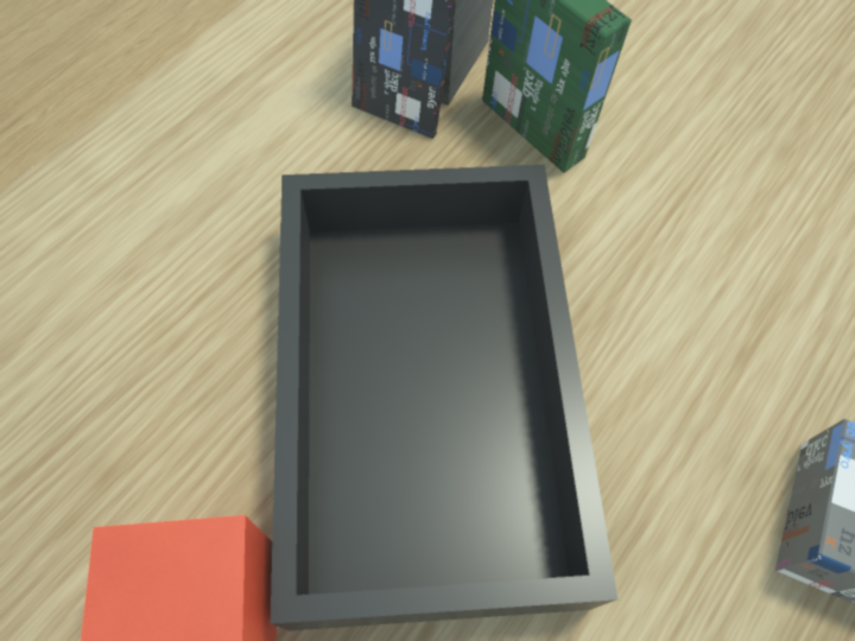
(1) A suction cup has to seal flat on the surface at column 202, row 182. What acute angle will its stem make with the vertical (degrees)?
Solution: About 0 deg.
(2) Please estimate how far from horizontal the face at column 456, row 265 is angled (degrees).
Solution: About 0 deg.
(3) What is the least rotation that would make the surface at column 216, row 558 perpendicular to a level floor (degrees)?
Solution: About 90 deg.
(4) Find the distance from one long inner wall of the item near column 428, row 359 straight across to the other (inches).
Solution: About 4 inches.
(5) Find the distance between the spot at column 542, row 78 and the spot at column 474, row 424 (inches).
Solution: About 6 inches.
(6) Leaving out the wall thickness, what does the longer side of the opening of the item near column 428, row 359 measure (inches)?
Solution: About 6 inches.
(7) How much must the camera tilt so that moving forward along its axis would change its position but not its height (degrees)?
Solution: About 64 deg.
